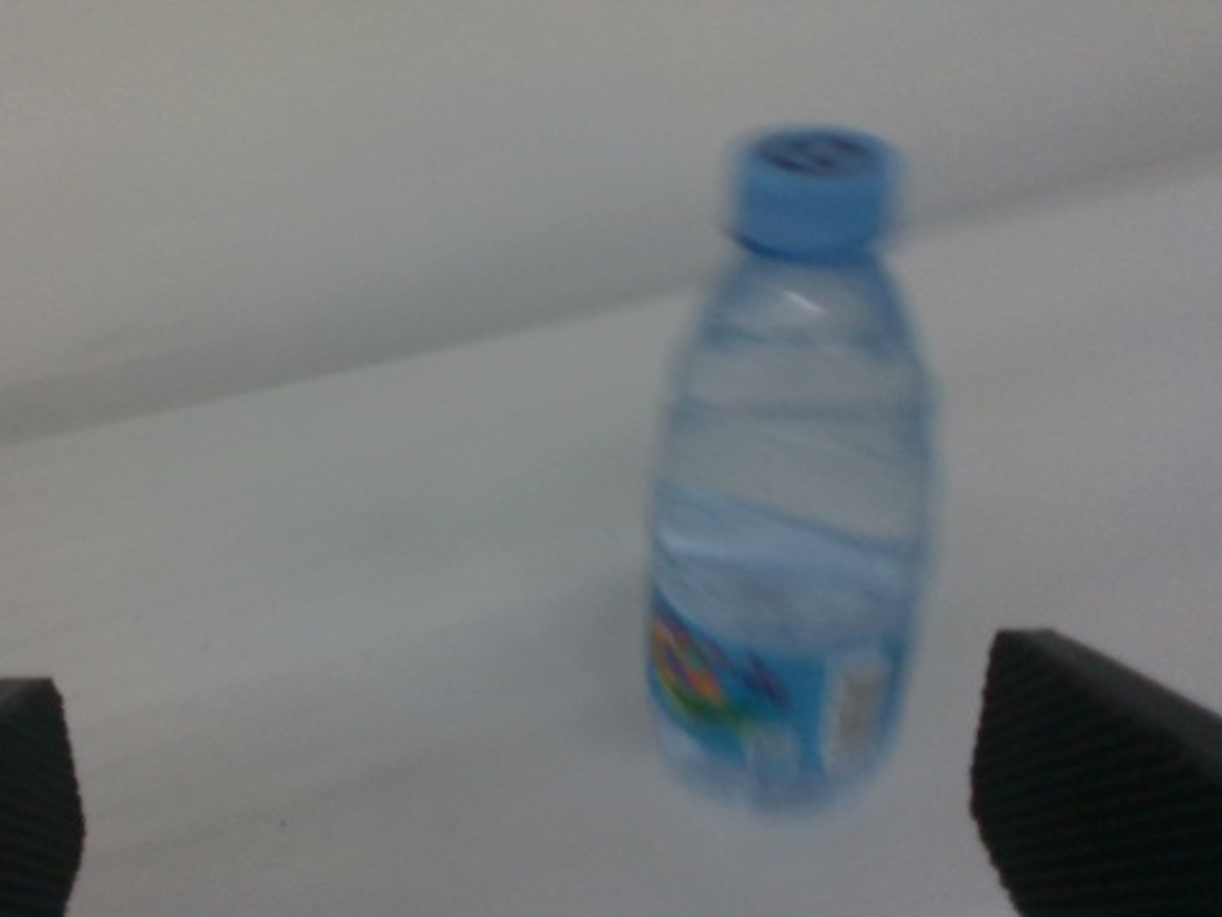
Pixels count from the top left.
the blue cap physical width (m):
0.03
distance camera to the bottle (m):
0.26
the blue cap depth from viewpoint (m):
0.22
